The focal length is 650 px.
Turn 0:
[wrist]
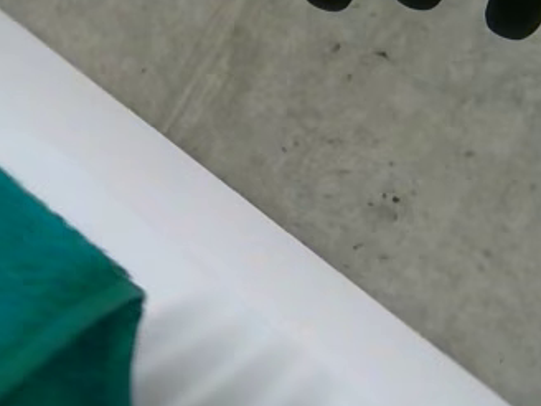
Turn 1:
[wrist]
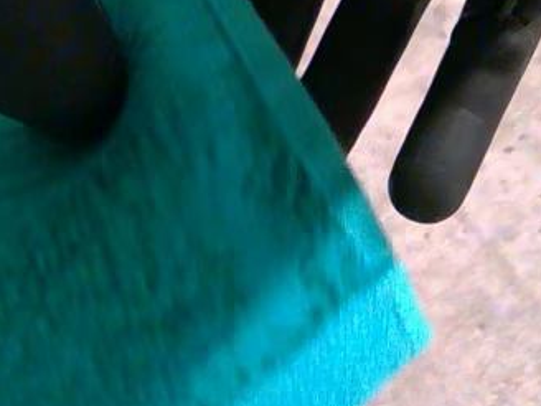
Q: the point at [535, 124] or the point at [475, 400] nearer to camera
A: The point at [535, 124] is closer.
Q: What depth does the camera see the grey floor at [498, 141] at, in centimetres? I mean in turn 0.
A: The grey floor at [498, 141] sits about 50.8 cm away.
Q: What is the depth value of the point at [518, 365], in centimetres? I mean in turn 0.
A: About 52.0 cm from the camera.
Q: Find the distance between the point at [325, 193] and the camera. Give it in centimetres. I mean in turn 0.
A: 56.1 cm, roughly.
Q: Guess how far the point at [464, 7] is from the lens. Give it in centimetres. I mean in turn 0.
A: Approximately 50.8 cm.
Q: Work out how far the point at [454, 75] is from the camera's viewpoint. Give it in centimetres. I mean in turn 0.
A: The point at [454, 75] sits about 51.5 cm away.
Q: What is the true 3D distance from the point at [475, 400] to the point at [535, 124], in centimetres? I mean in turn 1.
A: Close to 24.9 cm.
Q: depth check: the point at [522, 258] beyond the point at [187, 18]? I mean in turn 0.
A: Nope
